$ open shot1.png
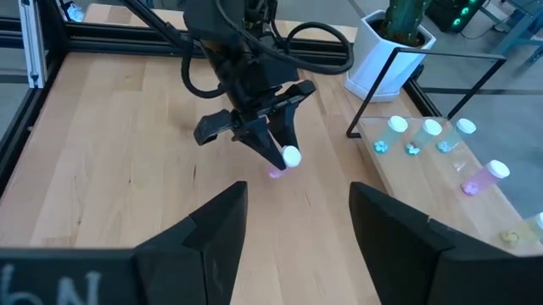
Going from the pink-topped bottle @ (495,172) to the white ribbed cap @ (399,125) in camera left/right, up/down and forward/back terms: 12.4 centimeters left, 6.6 centimeters up and 2.0 centimeters forward.
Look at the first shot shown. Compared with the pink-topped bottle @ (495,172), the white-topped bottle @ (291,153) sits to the left in the photo.
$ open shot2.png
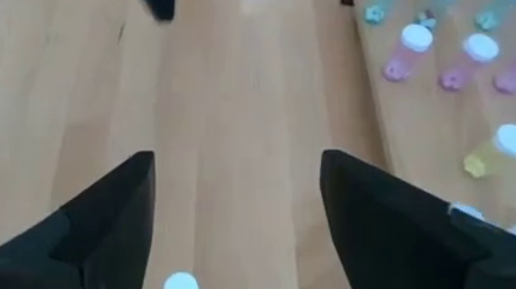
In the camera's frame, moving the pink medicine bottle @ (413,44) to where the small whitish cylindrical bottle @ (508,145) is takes 4.8 centimeters right, 8.6 centimeters down and 5.7 centimeters back.
